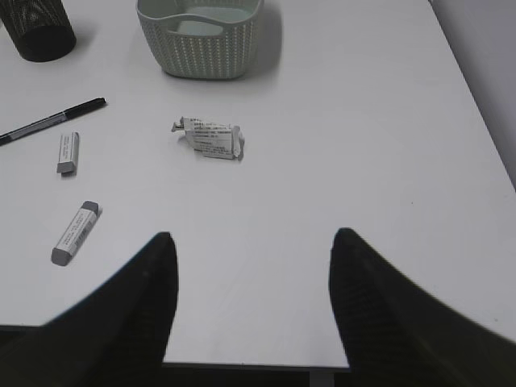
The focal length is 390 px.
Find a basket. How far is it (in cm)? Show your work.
Position in the image: (200, 36)
Edges: (146, 39), (255, 39)
Span in the image = 255 - 146 = 109 px
Real span: about 13.3 cm
Distance = focal length * real span / span in the image = 390 * 13.3 / 109 = 47.6 cm
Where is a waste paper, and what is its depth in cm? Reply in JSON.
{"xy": [210, 137], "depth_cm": 42.6}
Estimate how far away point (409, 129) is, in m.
0.48
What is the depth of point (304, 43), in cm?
58.2
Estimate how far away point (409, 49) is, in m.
0.58
